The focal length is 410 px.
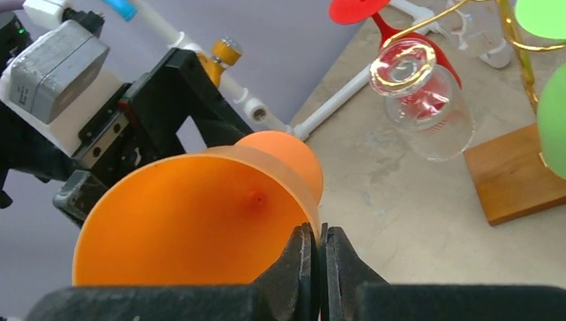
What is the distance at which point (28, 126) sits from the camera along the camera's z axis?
0.967 feet

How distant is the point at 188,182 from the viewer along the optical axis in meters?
0.161

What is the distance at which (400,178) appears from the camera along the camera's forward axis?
0.661m

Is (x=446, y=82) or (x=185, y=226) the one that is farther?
(x=446, y=82)

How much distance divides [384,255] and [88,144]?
0.478m

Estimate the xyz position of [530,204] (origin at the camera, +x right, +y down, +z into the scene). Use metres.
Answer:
(0.316, 0.056, 0.496)

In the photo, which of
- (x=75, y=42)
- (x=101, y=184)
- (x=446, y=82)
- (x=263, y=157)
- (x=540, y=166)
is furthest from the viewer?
(x=540, y=166)

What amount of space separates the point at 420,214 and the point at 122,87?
0.476m

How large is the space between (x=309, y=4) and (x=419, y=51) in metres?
0.596

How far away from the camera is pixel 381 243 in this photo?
24.55 inches

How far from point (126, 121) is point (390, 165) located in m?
0.503

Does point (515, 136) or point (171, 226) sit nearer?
point (171, 226)

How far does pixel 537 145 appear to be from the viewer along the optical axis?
1.723 ft

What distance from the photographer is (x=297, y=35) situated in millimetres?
871

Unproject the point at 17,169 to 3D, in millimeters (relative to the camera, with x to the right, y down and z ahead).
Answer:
(-189, 6, 316)

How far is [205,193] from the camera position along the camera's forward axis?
0.168 meters

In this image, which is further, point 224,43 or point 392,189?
point 392,189

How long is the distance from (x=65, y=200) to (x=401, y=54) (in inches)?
10.18

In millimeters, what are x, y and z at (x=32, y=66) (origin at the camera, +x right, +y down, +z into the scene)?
(-106, -40, 185)

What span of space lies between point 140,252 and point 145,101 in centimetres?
14.1

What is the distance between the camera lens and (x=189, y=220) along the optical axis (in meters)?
0.168

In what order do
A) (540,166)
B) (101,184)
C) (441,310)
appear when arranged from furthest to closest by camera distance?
(540,166) > (101,184) > (441,310)

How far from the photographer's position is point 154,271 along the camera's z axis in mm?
160
